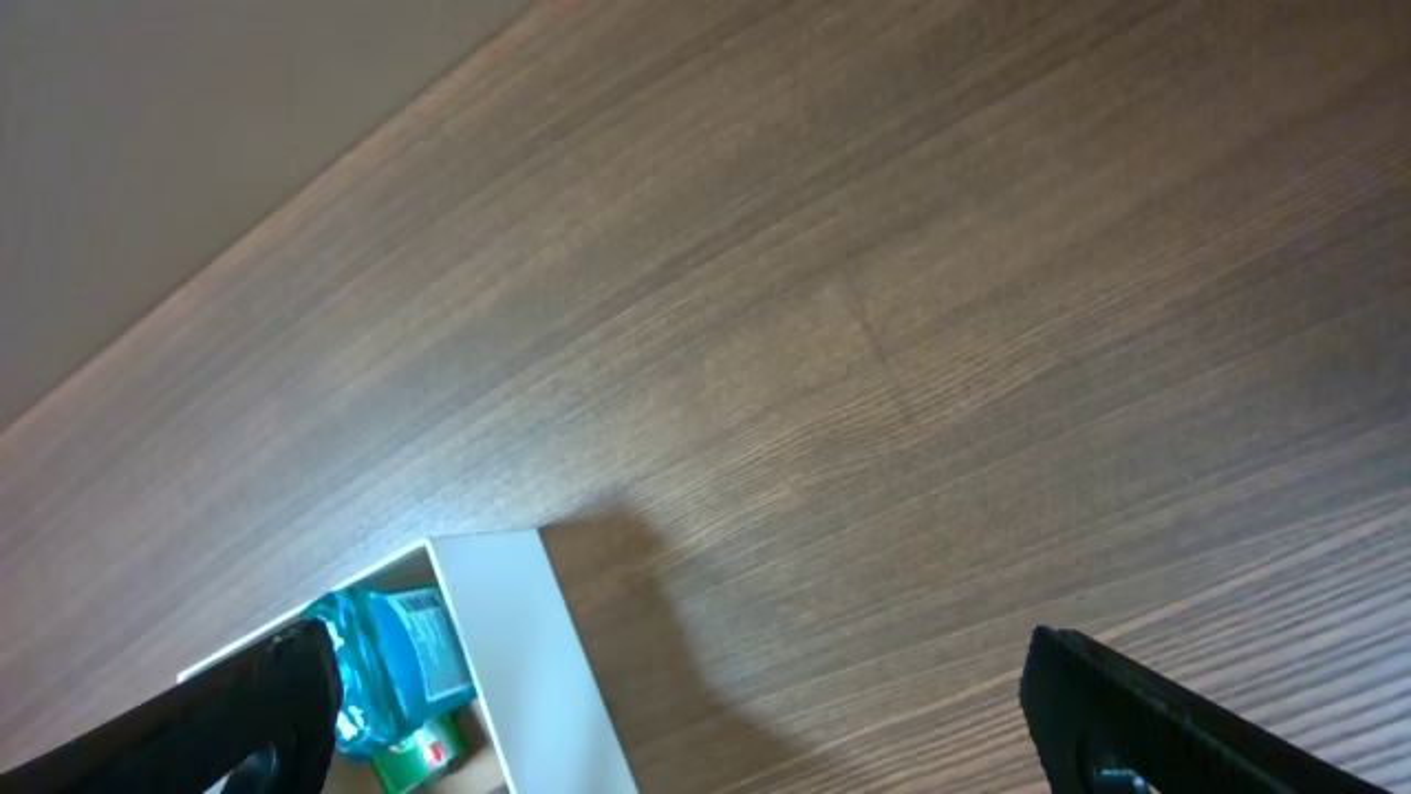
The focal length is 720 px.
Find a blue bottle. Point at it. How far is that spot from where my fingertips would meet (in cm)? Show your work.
Where the fingertips would meet: at (697, 657), depth ≈ 9.5 cm
Blue bottle: at (404, 671), depth ≈ 34.0 cm
Forward = object depth − fingertip depth = 34.0 − 9.5 = 24.5 cm
Right of the fingertips ≈ -14.0 cm
Down from the fingertips ≈ 9.8 cm
Distance = √(forward² + right² + down²) = √(24.5² + (-14.0)² + 9.8²) = 29.9 cm
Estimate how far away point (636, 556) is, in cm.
41.8
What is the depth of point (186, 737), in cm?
6.5
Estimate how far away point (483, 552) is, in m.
0.394
